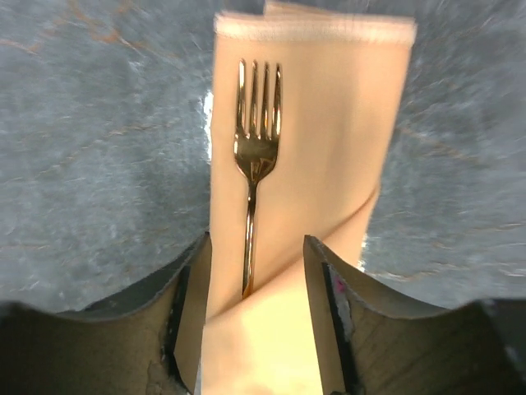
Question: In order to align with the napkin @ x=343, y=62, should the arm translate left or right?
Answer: Right

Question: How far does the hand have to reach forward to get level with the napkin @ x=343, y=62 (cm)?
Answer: 5.6 centimetres

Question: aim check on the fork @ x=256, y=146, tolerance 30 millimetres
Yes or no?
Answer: Yes

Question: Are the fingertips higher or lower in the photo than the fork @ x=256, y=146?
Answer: Lower

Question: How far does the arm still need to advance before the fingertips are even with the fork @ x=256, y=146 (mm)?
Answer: 49 millimetres

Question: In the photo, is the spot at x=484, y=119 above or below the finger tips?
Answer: Above

